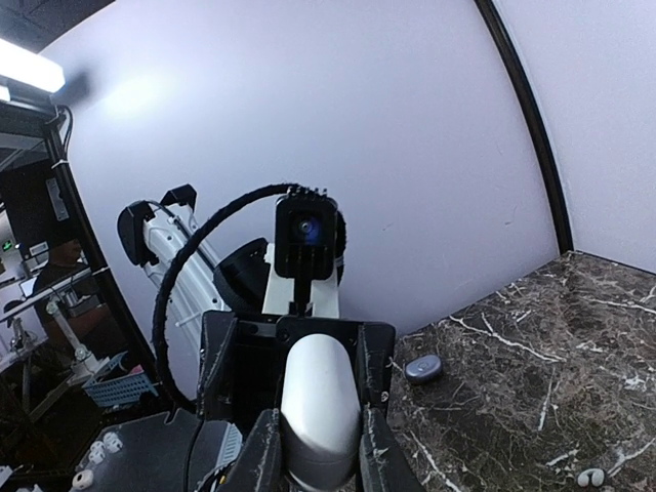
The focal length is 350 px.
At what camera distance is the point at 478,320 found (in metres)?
0.614

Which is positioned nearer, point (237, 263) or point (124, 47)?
point (237, 263)

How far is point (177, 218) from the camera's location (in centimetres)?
39.3

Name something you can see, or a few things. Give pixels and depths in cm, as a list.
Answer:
- grey pebble-shaped case (420, 367): 52.0 cm

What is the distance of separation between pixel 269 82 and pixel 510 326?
2.091ft

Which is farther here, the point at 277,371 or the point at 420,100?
the point at 420,100

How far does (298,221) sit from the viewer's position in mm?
205

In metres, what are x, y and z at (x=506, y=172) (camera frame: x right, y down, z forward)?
(0.424, -0.167, 0.701)

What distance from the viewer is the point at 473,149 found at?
68.5cm

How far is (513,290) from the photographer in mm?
651

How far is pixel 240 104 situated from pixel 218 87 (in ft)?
0.187

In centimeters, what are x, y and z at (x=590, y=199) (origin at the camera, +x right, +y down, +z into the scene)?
(59.0, -10.3, 59.9)

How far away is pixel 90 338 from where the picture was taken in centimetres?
109.2

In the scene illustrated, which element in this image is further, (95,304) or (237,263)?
(95,304)

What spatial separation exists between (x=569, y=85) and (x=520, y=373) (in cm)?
55.7

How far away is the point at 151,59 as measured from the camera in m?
0.597

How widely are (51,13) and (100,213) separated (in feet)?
2.011

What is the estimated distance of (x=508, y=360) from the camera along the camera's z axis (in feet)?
1.534
